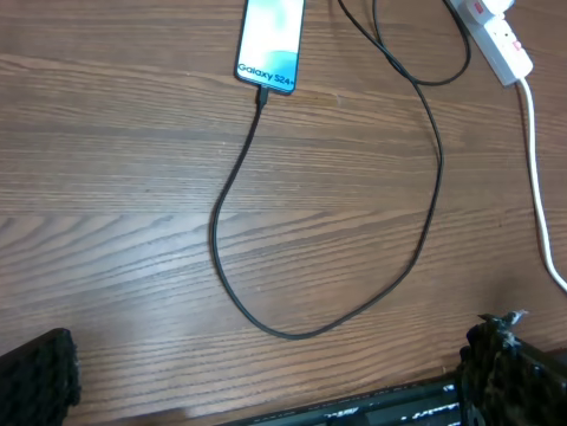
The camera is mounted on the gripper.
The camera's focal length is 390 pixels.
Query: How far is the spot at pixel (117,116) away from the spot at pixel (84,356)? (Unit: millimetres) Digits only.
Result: 232
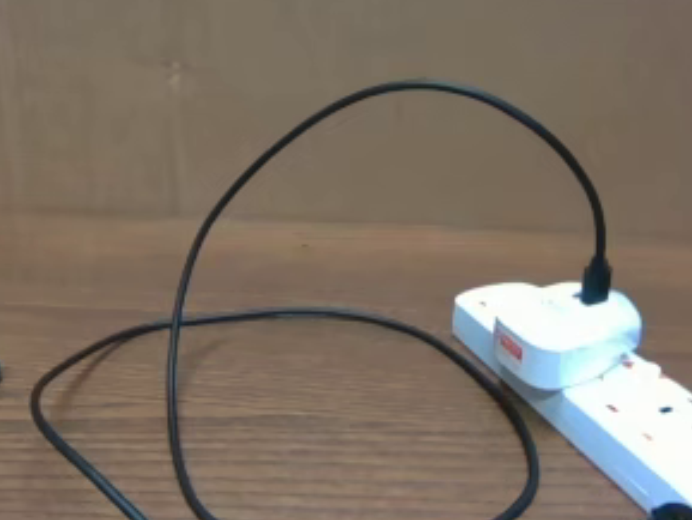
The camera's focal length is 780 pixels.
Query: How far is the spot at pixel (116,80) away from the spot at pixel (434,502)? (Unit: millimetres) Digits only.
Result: 414
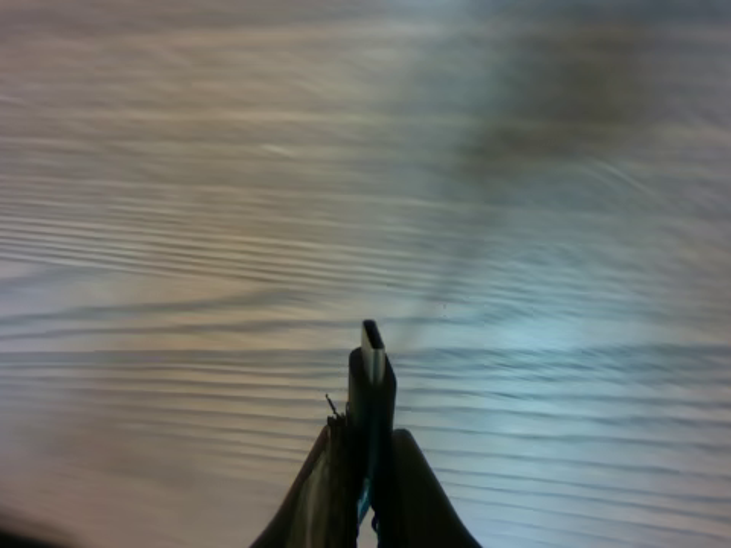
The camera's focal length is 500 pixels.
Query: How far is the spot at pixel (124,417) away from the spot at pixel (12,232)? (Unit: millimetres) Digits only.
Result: 93
